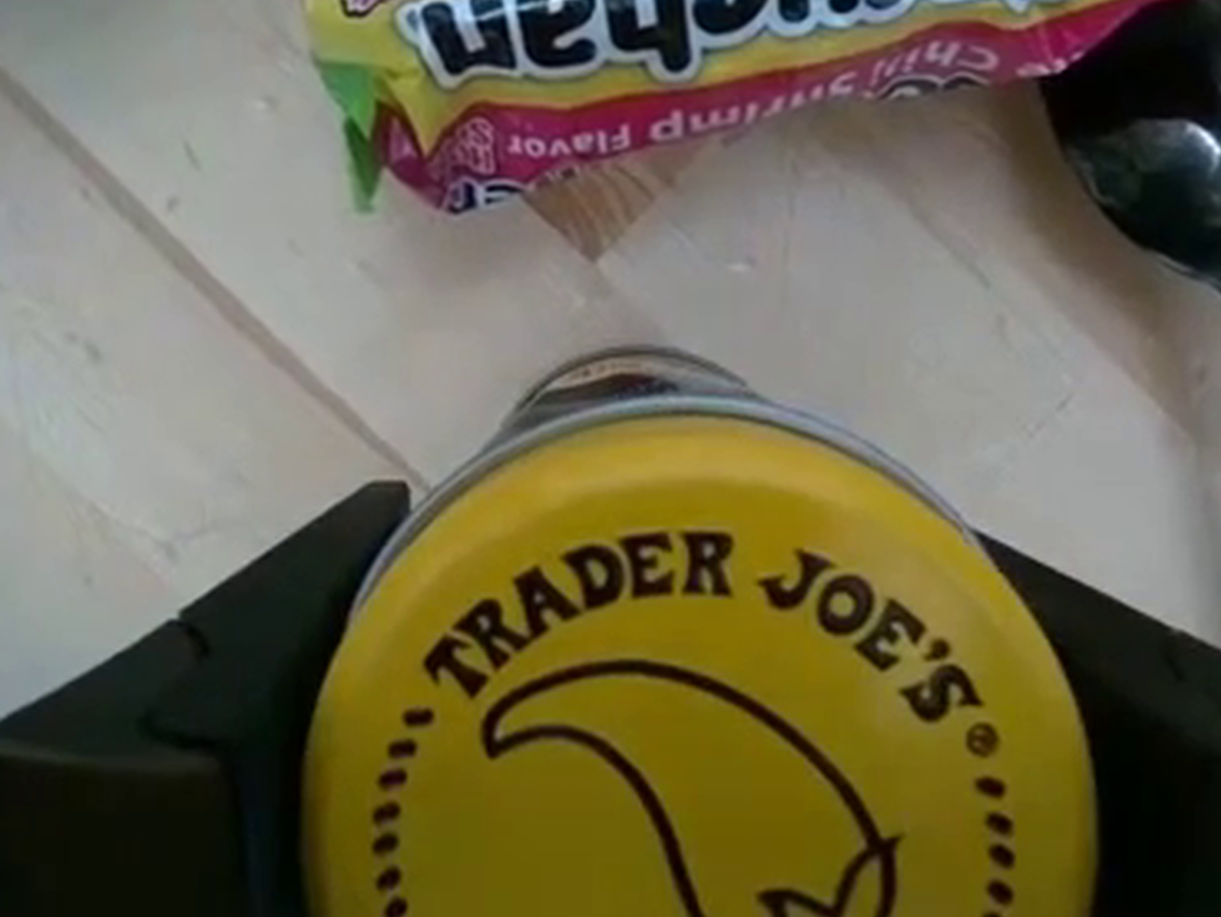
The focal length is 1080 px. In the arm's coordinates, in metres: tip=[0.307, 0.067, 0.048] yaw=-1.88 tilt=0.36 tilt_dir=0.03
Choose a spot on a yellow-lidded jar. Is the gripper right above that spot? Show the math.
Yellow-lidded jar: at (696, 673)
Spot straight below the gripper: (645, 535)
Error right in the image ≈ 0.004 m
Error up in the image ≈ 0.000 m
Image right, in the arm's axes = (cos(yaw), sin(yaw)) = (cos(-1.88), sin(-1.88)) = (-0.304, -0.953)
Image up, in the arm's axes = (-sin(yaw), cos(yaw)) = (0.953, -0.304)
Move = error right × image right + error up × image up = 0.004 × (-0.304, -0.953) + 0.000 × (0.953, -0.304) = (-0.001, -0.004) m
Goal = tip + move = (0.307, 0.067) + (-0.001, -0.004) = (0.306, 0.063) m
Length of the move = √((-0.001)² + (-0.004)²) = 0.004 m
Lined up (within 0.02 m)? 0.004 < 0.02, so yes
